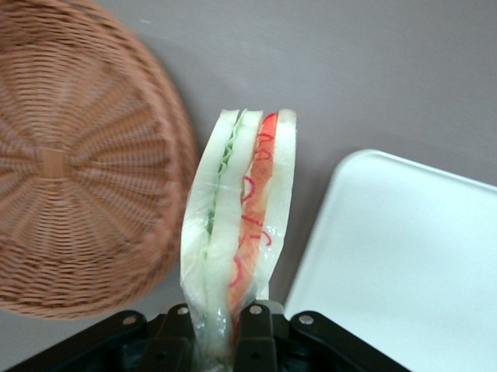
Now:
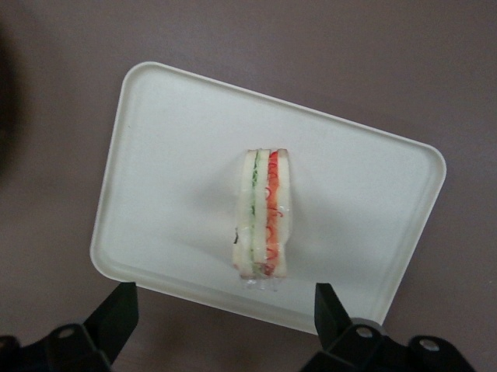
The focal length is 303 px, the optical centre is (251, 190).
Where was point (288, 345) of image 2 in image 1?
out of view
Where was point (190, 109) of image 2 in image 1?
[403, 198]
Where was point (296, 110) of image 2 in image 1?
out of view
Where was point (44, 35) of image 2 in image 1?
hidden
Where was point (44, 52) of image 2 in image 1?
hidden
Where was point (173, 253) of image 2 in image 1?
hidden
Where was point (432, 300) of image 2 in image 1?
out of view
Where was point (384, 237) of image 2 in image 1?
out of view
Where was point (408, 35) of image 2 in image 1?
out of view
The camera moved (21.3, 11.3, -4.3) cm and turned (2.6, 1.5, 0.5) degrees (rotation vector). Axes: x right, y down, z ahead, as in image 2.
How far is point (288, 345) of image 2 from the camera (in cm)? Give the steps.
Match in image 1: out of view, so can't triangulate
Estimated depth: about 40.4 cm
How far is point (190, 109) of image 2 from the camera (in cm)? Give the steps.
Match in image 1: (403, 198)
Lens distortion: small
With the camera's turn undone = (403, 198) rotated by (-2.6, -1.5, -0.5) degrees = (394, 210)
Parallax in x = 394 - 190 = 204 px
Pixels from centre = 394 - 251 = 143 px
Depth = (focal length * move right - pixels from centre * move ahead) / parallax = (303 * 21.3 - 143 * (-4.3)) / 204 = (6453.9 - (-614.9)) / 204 = 7068.8 / 204 = 34.7 cm
